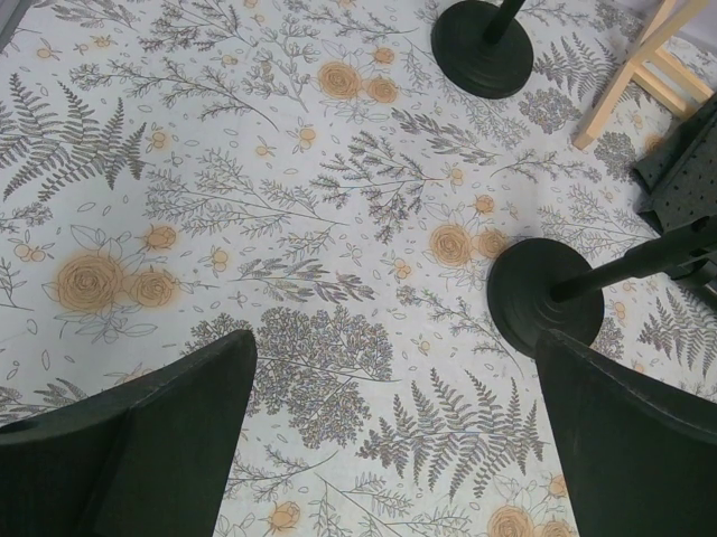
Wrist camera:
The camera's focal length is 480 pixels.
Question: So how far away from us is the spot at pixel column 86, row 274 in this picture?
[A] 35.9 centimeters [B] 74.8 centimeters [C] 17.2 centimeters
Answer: A

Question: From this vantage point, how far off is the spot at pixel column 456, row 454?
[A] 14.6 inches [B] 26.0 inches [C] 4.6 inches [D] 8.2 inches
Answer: A

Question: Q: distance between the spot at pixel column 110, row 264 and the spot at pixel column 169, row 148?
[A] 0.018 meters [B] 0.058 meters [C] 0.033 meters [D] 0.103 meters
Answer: D

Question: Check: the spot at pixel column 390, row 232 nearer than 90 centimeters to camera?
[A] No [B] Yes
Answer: B

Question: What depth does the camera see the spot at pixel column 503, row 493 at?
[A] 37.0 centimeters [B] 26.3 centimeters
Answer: A

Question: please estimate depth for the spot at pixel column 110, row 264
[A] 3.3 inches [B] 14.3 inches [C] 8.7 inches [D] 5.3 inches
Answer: B

